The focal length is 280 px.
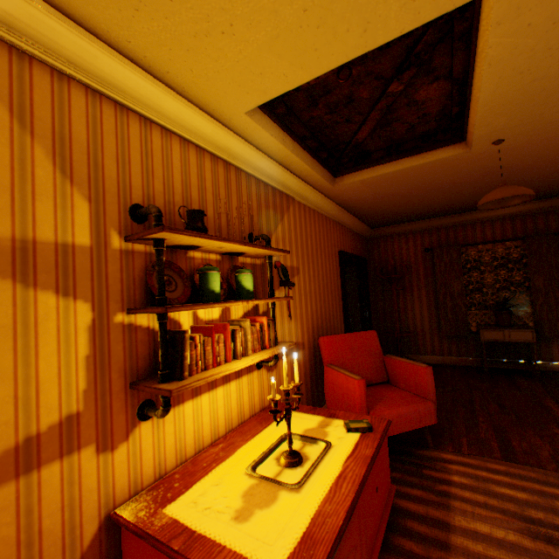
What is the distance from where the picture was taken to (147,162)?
1847mm

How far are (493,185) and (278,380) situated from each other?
4384mm

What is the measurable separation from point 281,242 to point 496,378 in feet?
15.5

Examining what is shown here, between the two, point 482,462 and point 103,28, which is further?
point 482,462

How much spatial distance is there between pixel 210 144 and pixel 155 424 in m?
2.11

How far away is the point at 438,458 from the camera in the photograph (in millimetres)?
2750

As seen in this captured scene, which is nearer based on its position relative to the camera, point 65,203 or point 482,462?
point 65,203

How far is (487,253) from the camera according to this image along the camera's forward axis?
5770 millimetres

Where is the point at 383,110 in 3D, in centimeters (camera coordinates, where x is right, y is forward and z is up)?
(97, 261, 158)

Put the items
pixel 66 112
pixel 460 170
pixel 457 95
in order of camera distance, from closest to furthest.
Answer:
pixel 66 112 → pixel 457 95 → pixel 460 170

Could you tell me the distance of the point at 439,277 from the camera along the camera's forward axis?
606cm

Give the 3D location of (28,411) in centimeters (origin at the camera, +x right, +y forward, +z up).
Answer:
(-111, 124, -59)

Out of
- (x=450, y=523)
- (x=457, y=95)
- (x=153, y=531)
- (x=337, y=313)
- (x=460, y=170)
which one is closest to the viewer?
(x=153, y=531)

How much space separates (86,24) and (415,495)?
3820 millimetres

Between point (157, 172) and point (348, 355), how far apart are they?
2.91 meters

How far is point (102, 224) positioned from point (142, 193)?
1.16ft

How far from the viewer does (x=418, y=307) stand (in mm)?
6359

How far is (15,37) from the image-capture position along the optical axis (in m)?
1.27

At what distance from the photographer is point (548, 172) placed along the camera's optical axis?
3.93 metres

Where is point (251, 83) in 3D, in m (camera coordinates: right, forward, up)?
(-0.19, 1.92, 1.35)

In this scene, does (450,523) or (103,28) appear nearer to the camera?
(103,28)

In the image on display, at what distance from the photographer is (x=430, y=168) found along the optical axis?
3520 mm

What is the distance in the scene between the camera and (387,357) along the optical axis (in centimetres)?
355
